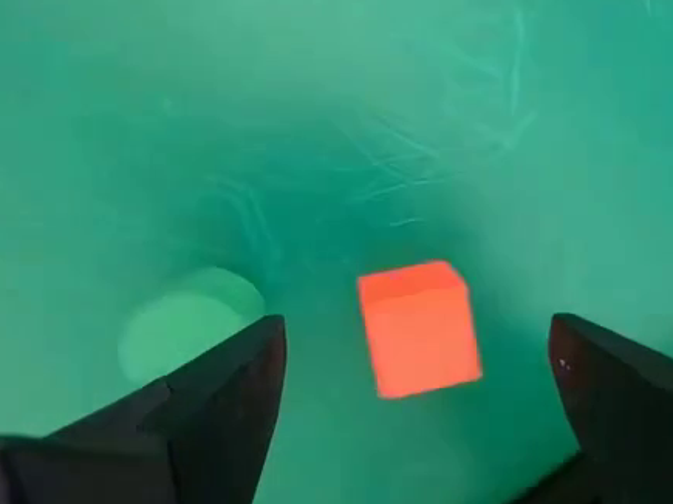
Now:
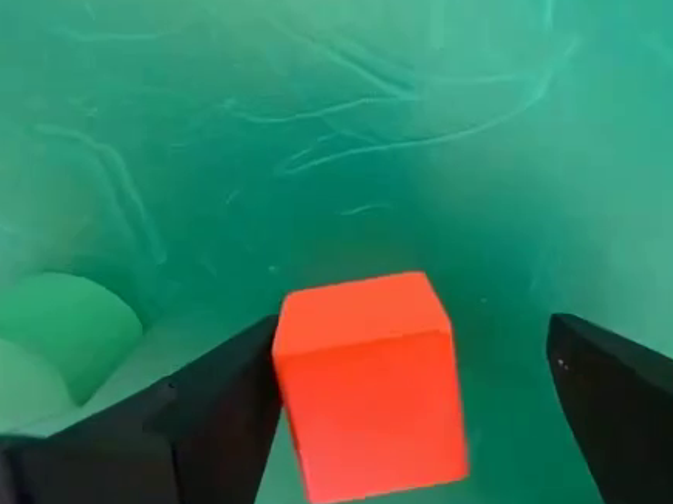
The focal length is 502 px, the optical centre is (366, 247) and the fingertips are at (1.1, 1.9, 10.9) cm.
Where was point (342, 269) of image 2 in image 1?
[391, 260]
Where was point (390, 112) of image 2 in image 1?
[420, 161]
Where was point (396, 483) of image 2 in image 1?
[435, 382]
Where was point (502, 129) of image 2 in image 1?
[488, 169]
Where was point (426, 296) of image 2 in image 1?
[449, 275]
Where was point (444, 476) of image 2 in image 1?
[466, 377]
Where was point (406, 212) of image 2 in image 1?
[431, 222]
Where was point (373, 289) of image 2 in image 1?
[414, 270]
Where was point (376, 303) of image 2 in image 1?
[417, 276]
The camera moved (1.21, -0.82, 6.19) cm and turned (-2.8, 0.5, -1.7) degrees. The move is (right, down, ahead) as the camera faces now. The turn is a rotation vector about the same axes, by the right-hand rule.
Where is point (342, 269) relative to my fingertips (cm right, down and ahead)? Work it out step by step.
In image 1: (391, 260)
Lens distortion: small
Corrected for the turn = (391, 260) rotated by (2.8, -0.5, 1.7) degrees = (387, 236)
Shift in x = 387 − 342 = 45 px
Pixels from centre = 387 − 366 = 21 px
Depth = (focal length × move right − pixels from centre × move ahead) / shift = (502 × 1.21 − 21 × 6.19) / 45 = (607.42 − 129.99) / 45 = 477.43 / 45 = 10.6 cm
Right of the camera = (x − centre x) × depth / focal length = (342 − 366) × 10.6 / 502 = -0.5 cm
Down from the camera = (y − centre y) × depth / focal length = (269 − 247) × 10.6 / 502 = 0.5 cm
Offset = (right, down, depth) − fingertips = (-0.5, 0.5, 10.6) − (1.1, 1.9, 10.9) = (-1.6, -1.4, -0.3) cm
If I closed now, would that point be between the fingertips? maybe
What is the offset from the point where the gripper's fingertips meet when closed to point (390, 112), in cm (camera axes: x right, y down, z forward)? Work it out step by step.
In image 1: (420, 161)
Lens distortion: small
Corrected for the turn = (420, 161) rotated by (2.8, -0.5, 1.7) degrees = (419, 137)
Shift in x = 419 − 390 = 29 px
Pixels from centre = 419 − 366 = 53 px
Depth = (focal length × move right − pixels from centre × move ahead) / shift = (502 × 1.21 − 53 × 6.19) / 29 = (607.42 − 328.07) / 29 = 279.35 / 29 = 9.6 cm
Right of the camera = (x − centre x) × depth / focal length = (390 − 366) × 9.6 / 502 = 0.5 cm
Down from the camera = (y − centre y) × depth / focal length = (112 − 247) × 9.6 / 502 = -2.6 cm
Offset = (right, down, depth) − fingertips = (0.5, -2.6, 9.6) − (1.1, 1.9, 10.9) = (-0.6, -4.5, -1.3) cm
If I closed now, would that point be between the fingertips? no
